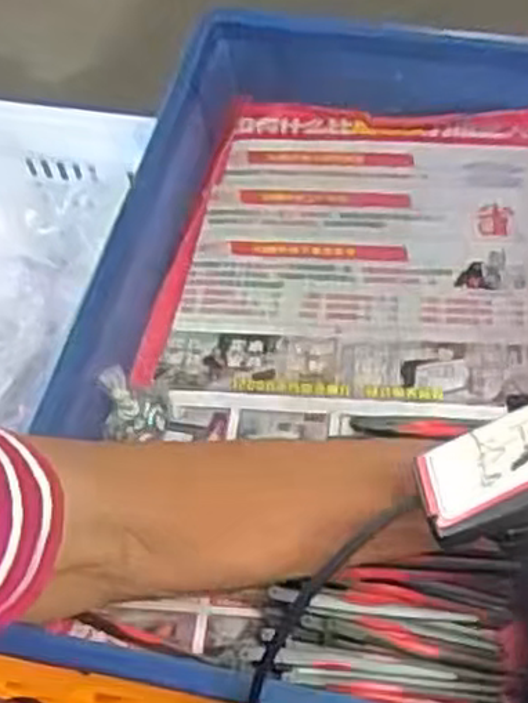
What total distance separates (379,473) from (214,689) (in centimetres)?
13.8

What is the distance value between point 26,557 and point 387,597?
0.662 ft

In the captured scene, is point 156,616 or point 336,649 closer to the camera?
point 336,649

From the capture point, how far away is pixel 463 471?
11.87 inches

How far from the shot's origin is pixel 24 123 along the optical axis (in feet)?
2.338

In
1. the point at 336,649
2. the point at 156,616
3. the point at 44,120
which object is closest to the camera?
the point at 336,649

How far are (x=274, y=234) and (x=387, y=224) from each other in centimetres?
7.3

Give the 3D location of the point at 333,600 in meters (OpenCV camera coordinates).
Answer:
(0.034, 0.121, 0.452)

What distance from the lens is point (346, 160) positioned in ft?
2.102

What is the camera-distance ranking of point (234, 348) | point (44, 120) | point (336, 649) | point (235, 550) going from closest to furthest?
point (235, 550), point (336, 649), point (234, 348), point (44, 120)

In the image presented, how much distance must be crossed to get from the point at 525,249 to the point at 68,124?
340 mm

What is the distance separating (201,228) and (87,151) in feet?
0.482

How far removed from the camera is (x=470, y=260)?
58.6 centimetres

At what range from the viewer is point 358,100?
2.124 feet

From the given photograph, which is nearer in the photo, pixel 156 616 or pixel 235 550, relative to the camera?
pixel 235 550

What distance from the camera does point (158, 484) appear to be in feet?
1.162

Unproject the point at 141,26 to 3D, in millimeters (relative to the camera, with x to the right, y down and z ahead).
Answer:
(-177, -474, 1445)

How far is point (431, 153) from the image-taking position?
2.108ft

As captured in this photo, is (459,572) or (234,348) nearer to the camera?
(459,572)

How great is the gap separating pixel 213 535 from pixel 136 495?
0.105ft

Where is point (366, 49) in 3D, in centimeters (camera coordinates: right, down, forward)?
(6.6, -19.0, 60.8)

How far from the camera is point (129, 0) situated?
1.459 m

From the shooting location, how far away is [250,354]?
1.876 feet
